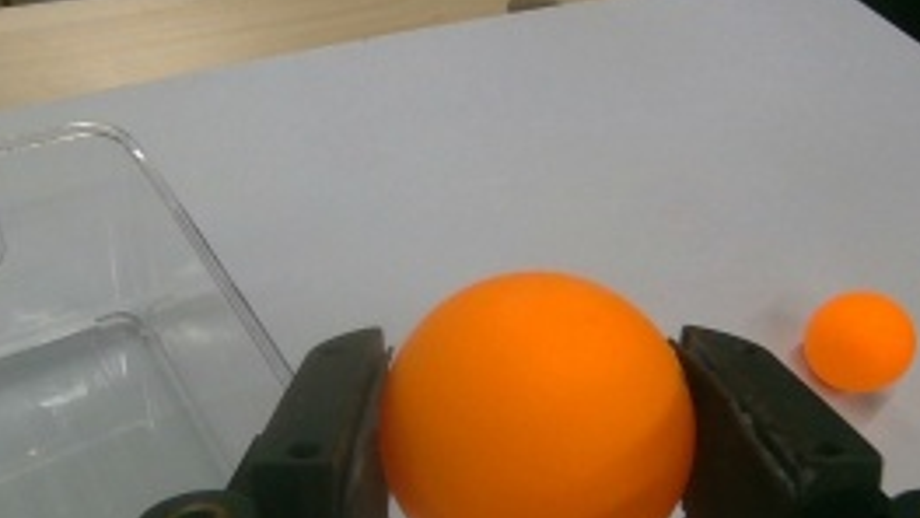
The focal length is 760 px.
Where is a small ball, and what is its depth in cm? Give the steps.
Location: (862, 341)
Opposite edges: (860, 292), (860, 393)
Span in pixels = 393 - 292 = 101 px
True span ~ 3.9 cm
Distance = focal length * true span / span in pixels = 760 * 3.9 / 101 = 29.3 cm
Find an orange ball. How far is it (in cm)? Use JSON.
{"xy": [533, 428], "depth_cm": 7.5}
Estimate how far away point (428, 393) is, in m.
0.082
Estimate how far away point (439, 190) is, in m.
0.325
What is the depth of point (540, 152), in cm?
35.7
